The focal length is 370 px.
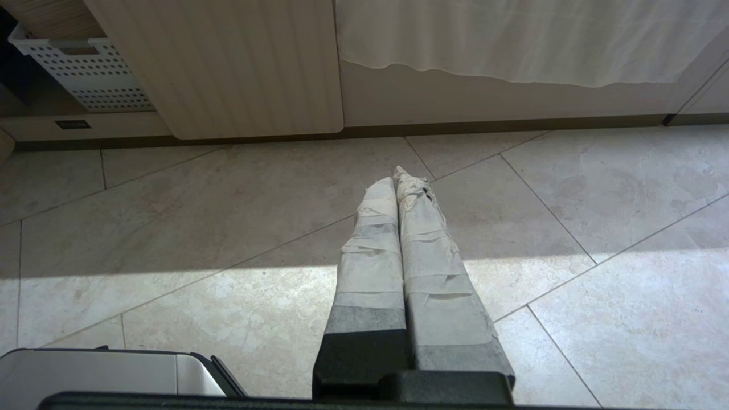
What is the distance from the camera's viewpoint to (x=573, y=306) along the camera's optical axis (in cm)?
71.2

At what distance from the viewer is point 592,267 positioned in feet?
2.476

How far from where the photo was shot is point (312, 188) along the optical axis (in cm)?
87.2

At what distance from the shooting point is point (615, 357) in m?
0.662

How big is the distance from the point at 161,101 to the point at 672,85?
114.8 cm

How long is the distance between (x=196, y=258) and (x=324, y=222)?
0.282m

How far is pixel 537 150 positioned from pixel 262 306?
0.738m

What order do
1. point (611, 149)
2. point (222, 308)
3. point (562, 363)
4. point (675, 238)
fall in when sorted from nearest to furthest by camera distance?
point (562, 363), point (222, 308), point (675, 238), point (611, 149)

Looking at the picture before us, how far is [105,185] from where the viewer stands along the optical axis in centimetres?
89.1

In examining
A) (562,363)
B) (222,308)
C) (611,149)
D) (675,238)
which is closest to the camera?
(562,363)

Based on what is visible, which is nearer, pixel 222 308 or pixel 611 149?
pixel 222 308

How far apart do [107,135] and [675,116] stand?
1425 mm

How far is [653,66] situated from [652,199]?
293mm

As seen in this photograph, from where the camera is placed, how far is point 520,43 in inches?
27.85

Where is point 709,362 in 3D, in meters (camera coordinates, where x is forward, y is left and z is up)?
(0.657, -0.611, -0.280)

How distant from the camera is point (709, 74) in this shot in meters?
0.824

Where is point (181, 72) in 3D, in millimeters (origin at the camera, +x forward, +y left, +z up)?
(736, 374, 267)

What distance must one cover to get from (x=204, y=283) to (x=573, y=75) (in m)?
0.880

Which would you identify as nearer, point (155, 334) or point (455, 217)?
point (155, 334)

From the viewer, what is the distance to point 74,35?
2.493 ft

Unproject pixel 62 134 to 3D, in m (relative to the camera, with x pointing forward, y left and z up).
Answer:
(0.888, 0.743, 0.173)

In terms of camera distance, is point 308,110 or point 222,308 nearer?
point 222,308

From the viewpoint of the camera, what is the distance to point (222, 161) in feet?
3.029
